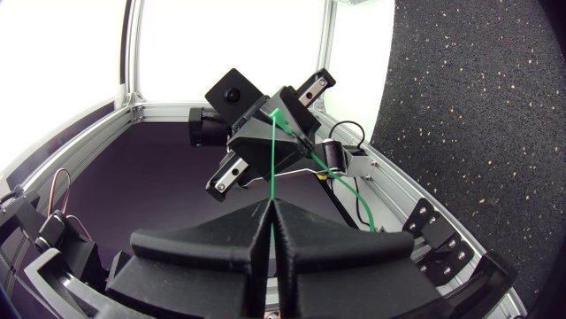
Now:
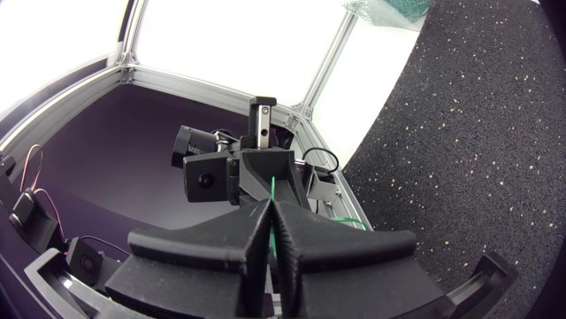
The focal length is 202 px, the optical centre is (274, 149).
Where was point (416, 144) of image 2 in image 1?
[429, 89]
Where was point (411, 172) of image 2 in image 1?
[434, 114]
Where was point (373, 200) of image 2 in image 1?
[409, 156]
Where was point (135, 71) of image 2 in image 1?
[144, 108]
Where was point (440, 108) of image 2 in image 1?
[437, 49]
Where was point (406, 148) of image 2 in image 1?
[421, 96]
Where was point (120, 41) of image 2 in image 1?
[122, 83]
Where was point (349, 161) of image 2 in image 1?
[374, 131]
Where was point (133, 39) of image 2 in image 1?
[134, 79]
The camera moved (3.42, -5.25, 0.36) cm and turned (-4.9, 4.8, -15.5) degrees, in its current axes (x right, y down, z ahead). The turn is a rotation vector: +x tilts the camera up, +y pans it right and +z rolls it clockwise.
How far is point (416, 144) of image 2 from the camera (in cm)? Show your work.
Same point in image 1: (429, 89)
Lens distortion: too large to triangulate
Depth by eye ≈ 30.4 cm
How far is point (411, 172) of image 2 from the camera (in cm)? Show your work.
Same point in image 1: (434, 114)
Lens distortion: too large to triangulate
Depth by eye ≈ 30.3 cm
